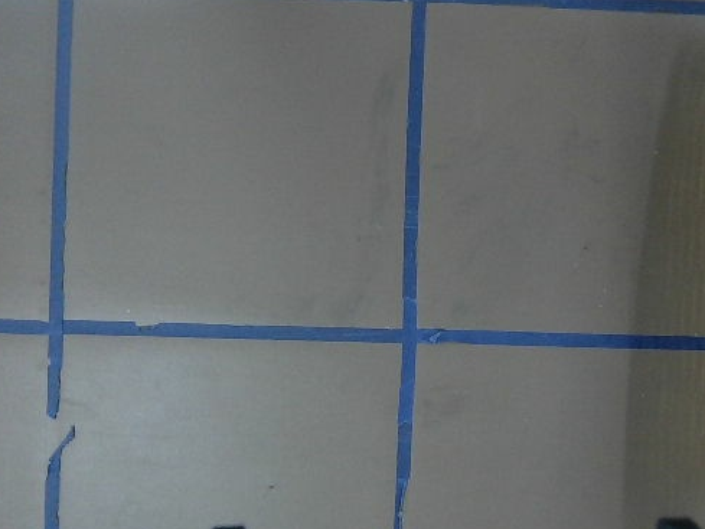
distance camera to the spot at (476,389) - 0.463 m
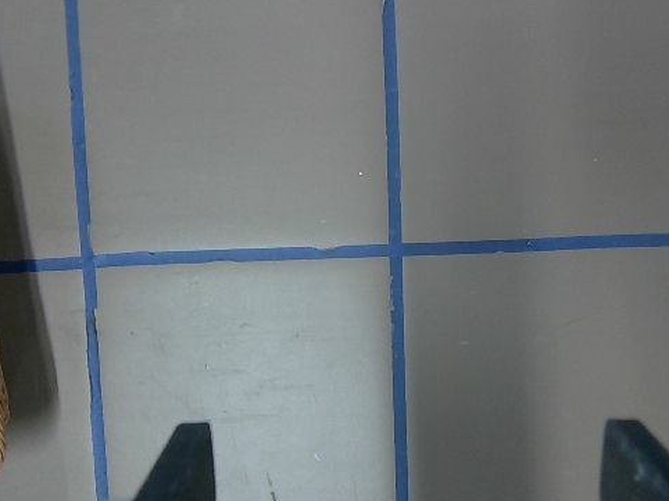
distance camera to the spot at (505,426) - 0.489 m
